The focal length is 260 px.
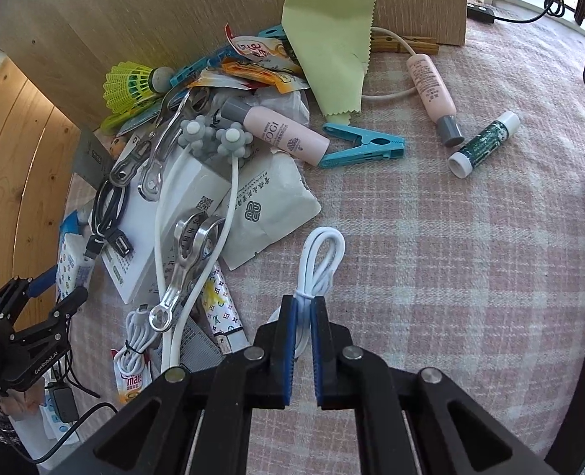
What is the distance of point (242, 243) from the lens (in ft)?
0.544

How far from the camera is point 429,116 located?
139 millimetres

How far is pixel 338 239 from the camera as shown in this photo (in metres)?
0.128

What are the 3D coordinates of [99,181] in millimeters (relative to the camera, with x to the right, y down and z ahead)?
(-208, -60, 216)

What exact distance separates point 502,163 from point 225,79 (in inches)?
7.60

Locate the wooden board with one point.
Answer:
(218, 7)

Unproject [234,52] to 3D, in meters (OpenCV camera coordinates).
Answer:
(-0.042, -0.128, 0.143)

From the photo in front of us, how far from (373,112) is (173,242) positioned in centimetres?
16.2

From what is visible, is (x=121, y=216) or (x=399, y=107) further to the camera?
(x=121, y=216)

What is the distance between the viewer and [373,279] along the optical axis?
14.3 centimetres

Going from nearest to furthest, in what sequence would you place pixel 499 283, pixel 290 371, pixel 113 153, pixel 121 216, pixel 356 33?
1. pixel 290 371
2. pixel 499 283
3. pixel 356 33
4. pixel 121 216
5. pixel 113 153

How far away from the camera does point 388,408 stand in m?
0.053

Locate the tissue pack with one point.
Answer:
[70, 266]

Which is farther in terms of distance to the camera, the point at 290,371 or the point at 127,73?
the point at 127,73

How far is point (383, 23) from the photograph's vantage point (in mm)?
146

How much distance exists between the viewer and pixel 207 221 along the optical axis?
0.150 meters

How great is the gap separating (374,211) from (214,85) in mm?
132

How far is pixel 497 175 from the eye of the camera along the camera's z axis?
0.408ft

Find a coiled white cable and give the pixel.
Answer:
(321,260)

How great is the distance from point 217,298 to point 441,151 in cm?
17.6
